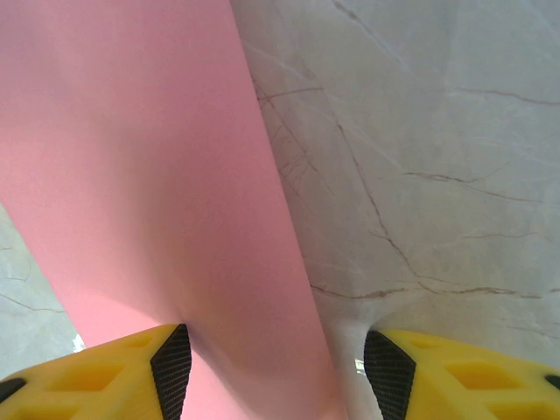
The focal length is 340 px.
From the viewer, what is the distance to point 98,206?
9.0 cm

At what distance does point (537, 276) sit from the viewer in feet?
0.24

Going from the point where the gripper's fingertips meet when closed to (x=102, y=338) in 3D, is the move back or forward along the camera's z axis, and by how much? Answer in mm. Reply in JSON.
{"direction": "forward", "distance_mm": 20}

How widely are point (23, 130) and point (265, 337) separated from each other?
3.26 inches

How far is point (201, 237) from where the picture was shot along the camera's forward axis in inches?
3.39

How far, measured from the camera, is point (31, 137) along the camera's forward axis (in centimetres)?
8.6

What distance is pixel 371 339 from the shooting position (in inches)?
3.52

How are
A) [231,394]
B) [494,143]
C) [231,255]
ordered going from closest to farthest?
[494,143], [231,255], [231,394]

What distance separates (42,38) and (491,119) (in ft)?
0.31

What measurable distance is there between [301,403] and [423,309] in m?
0.05

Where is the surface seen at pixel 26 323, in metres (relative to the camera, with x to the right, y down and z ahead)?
(-0.087, 0.039, 0.119)

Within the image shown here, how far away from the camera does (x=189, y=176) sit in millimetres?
80

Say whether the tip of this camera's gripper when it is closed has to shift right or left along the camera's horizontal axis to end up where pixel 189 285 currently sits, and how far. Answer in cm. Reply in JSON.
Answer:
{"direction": "left", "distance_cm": 2.5}

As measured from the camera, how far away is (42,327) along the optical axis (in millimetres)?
118

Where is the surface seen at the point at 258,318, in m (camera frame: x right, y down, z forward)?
(-0.005, 0.029, 0.093)

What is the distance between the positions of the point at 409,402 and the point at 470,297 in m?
0.03

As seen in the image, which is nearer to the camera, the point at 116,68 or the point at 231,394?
the point at 116,68

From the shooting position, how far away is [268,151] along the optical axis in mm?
74

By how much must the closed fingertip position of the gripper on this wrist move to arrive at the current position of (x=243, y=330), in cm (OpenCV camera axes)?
(-1.0, -0.2, 0.3)

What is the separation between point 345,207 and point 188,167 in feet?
0.12

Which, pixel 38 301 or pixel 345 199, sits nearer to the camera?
pixel 345 199

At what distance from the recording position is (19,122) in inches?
3.34

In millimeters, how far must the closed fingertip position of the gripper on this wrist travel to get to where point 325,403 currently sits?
27

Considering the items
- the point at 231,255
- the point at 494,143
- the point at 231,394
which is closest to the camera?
the point at 494,143

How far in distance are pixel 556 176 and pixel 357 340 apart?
0.189ft

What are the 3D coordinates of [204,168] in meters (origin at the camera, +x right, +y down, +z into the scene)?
(-0.016, -0.010, 0.078)

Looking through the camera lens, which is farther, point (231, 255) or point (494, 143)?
point (231, 255)
